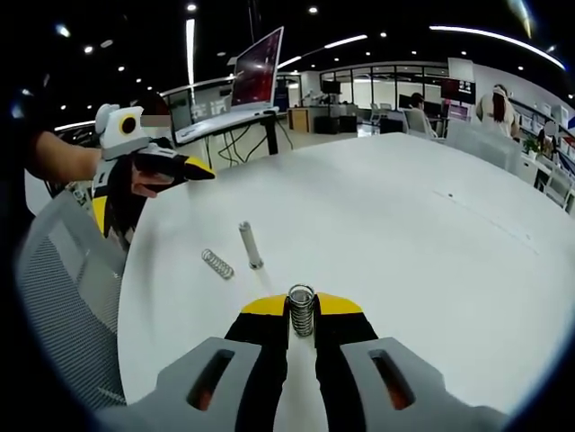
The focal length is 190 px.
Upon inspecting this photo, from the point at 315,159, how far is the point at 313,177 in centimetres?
13.4

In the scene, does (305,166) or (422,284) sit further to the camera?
(305,166)

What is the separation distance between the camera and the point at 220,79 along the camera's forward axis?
4383 mm

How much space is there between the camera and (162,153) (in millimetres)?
216

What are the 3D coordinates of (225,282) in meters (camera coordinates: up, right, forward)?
(-0.078, -0.077, 0.191)

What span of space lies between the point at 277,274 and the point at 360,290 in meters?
0.090

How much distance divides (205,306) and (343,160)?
0.469m

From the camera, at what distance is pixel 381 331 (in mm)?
127

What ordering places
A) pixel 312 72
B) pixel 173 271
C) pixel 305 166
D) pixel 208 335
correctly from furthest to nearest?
pixel 312 72, pixel 305 166, pixel 173 271, pixel 208 335

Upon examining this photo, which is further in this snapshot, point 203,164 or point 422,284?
point 203,164

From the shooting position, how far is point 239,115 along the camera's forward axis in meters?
0.440

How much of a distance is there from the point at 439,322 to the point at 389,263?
9.3 cm

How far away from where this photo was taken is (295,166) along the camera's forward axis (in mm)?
481

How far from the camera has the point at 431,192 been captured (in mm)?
315

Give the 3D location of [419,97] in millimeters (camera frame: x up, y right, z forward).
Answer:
(1482, 1602, 1757)

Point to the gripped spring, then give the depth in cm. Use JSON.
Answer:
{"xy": [302, 310], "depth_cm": 11.1}

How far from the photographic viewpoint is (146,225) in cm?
30.7

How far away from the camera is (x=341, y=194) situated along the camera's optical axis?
334 mm
